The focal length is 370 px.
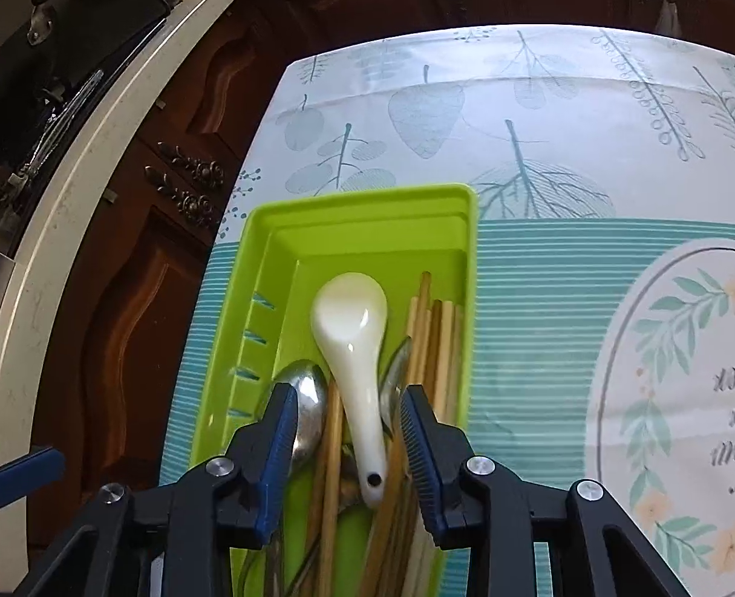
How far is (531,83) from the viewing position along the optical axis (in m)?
0.231

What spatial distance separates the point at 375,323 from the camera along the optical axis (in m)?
0.174

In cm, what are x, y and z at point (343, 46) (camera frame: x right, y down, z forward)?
(-4.0, -48.4, 59.1)

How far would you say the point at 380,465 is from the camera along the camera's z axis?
0.491ft

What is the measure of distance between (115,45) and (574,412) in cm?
83.9

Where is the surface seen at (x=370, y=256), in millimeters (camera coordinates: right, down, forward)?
(2, -23, 208)

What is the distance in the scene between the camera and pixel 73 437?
23.1cm

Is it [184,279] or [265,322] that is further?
[184,279]

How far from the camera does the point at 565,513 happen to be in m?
0.067

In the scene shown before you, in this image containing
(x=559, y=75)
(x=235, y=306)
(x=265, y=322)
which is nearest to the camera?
(x=235, y=306)

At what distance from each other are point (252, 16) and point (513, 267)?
627 mm

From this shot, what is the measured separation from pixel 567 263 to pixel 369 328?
109 mm

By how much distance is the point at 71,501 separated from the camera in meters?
0.212

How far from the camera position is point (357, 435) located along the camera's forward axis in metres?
0.156

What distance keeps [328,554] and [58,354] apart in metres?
0.265

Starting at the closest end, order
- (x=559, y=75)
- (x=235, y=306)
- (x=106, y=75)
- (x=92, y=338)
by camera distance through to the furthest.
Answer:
(x=235, y=306)
(x=559, y=75)
(x=92, y=338)
(x=106, y=75)

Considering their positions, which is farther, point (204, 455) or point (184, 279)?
point (184, 279)

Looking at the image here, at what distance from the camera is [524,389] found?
6.27 inches

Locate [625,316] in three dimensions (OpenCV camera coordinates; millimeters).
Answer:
(130, 8, 154)

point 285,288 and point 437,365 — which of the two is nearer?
point 437,365

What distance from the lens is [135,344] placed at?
316 mm

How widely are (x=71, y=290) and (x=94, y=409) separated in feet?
0.365

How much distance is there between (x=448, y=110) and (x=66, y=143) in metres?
0.402
